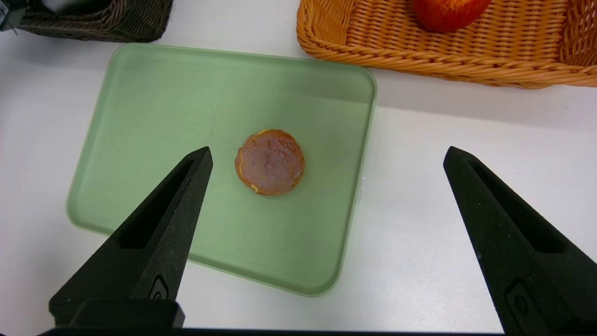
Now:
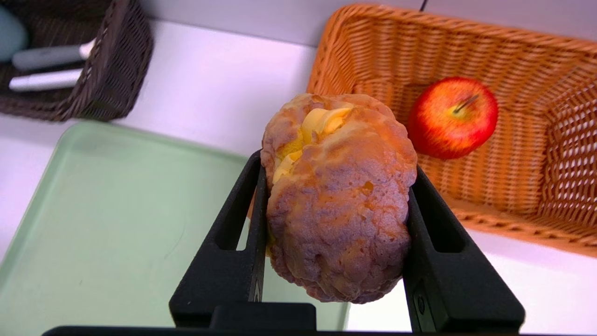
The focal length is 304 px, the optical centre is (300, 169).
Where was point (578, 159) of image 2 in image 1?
out of view
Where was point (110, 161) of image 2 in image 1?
[151, 76]
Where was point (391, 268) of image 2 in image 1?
on the gripper
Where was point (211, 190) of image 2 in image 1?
[236, 90]
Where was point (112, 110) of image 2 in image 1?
[147, 27]
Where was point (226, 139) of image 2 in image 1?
[246, 46]
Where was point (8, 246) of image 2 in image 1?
[82, 151]
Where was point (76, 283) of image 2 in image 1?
[133, 175]
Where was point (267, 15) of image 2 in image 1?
out of view
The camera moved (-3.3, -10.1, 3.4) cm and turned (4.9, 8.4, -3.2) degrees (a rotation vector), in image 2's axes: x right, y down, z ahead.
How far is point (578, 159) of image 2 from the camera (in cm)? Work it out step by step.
Same point in image 1: out of view, so can't triangulate
Estimated depth ≈ 29.8 cm
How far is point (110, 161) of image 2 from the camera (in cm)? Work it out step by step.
Same point in image 1: (151, 76)
Lens distortion: small
Corrected for the turn = (151, 76) rotated by (-4.9, -8.4, 3.2) degrees = (101, 87)
Shift in y = 87 - 161 = -74 px
Pixels from centre = 87 - 169 = -82 px
Depth = (focal length * move down - pixels from centre * move ahead) / shift = (304 * (-10.1) - (-82) * 3.4) / (-74) = (-3070.4 - (-278.8)) / (-74) = -2791.6 / (-74) = 37.7 cm
